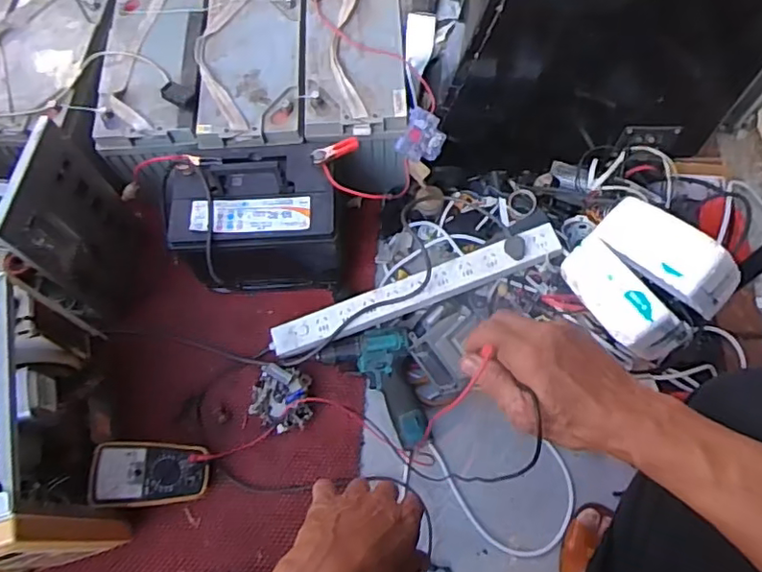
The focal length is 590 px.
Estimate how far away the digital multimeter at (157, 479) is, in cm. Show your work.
Endpoints: (89, 474), (210, 474)
True span ≈ 18.4 cm
Apparent span = 210 - 89 = 121 px
Distance = focal length * true span / apparent span = 590 * 18.4 / 121 = 89.7 cm
